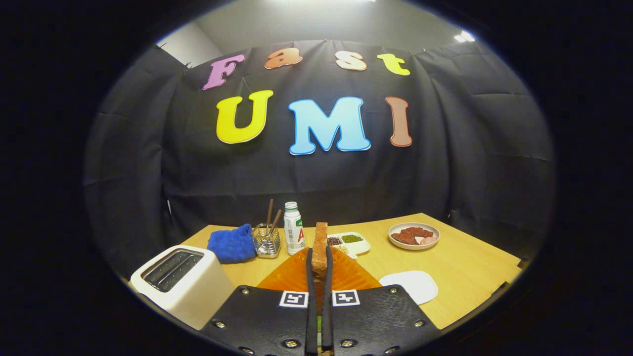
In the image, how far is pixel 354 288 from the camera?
74mm

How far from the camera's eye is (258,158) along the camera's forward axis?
66.2 cm

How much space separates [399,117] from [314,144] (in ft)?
1.490

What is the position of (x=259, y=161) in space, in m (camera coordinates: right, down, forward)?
(-0.267, -0.113, 0.664)

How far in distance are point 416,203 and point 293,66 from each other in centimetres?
107.2

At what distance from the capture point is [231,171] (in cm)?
65.9

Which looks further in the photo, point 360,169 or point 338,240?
point 360,169

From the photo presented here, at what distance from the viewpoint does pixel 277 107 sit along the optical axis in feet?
2.114

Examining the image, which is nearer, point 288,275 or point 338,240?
point 288,275

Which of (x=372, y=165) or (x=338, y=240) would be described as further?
(x=372, y=165)

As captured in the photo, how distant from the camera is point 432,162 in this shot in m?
0.718

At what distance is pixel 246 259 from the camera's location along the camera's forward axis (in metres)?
0.426

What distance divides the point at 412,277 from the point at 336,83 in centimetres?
91.8

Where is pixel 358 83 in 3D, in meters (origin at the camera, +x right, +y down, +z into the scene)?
(0.186, -0.575, 0.641)

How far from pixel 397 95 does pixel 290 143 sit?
2.052 feet

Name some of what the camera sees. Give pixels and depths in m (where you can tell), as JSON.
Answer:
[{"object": "bread slice", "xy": [321, 242]}, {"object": "orange mat", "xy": [292, 277], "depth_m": 0.088}, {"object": "counter", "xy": [460, 267]}]

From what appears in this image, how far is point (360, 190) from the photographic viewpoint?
0.712 metres

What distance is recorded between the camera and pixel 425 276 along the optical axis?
28.9 cm
